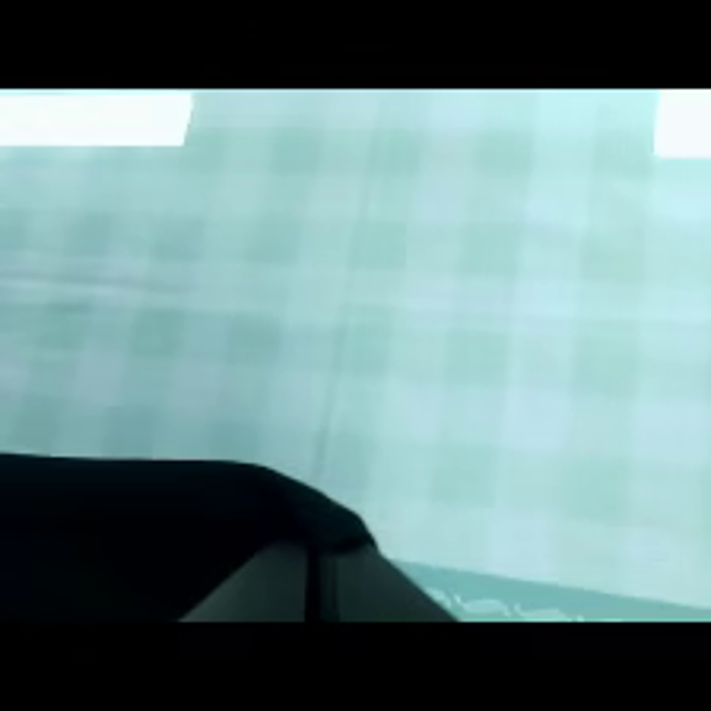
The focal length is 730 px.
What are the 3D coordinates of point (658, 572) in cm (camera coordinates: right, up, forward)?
(19.8, -10.1, 41.4)

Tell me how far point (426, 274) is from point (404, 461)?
129 mm

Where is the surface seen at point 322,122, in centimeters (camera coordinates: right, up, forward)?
(1.0, 20.3, 54.0)

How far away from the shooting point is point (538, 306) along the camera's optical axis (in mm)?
471

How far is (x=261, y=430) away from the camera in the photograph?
0.497 meters

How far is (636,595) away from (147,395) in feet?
1.117

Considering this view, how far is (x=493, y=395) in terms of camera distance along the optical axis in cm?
46.5

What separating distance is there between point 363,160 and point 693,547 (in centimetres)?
33.1

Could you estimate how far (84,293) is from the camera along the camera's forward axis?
1.824ft

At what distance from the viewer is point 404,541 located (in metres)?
0.455

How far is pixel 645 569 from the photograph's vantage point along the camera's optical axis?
41.6cm

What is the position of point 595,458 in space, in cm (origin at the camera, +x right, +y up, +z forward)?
(17.3, -3.8, 43.9)

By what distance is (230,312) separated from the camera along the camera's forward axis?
1.717ft

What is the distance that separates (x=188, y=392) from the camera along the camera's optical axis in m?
0.517

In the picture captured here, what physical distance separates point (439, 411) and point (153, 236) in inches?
10.03

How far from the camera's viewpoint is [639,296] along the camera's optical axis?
0.457 metres

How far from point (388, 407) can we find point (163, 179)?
0.255 metres

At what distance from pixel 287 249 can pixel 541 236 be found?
0.174m
